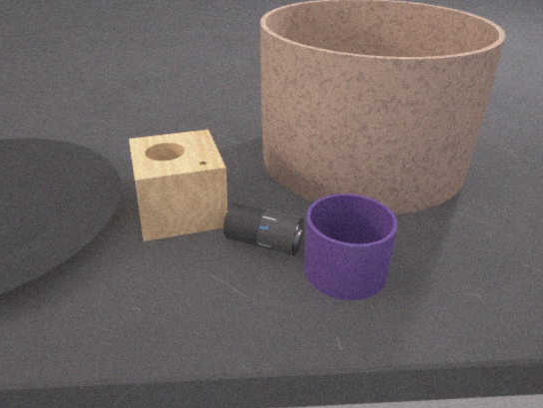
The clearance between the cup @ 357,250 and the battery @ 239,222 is 0.6 cm.
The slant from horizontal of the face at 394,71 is 90 degrees.
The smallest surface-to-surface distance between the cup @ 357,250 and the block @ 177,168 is 6.4 cm.
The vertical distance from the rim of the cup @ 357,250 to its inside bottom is 3.8 cm.
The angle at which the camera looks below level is 34 degrees.
